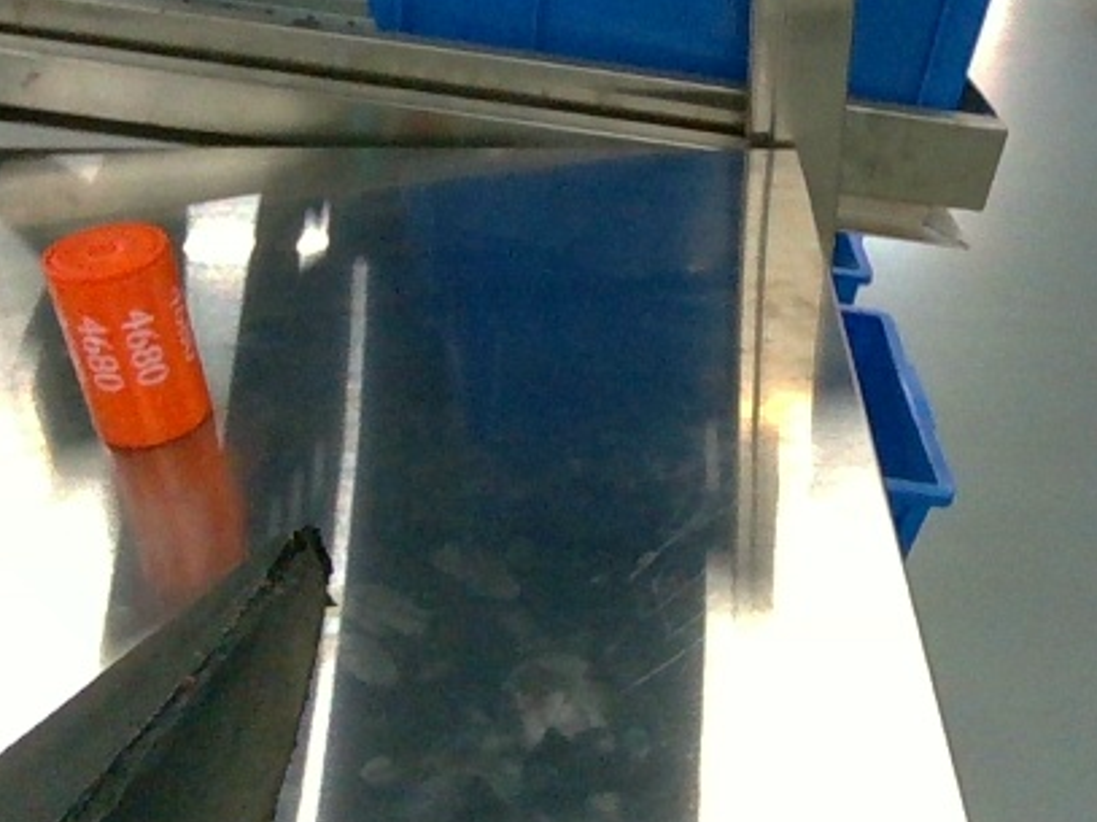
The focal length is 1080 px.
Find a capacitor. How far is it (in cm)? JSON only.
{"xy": [125, 335], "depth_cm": 42.0}
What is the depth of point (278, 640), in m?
0.092
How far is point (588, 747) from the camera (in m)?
0.325
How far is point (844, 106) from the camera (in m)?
0.730
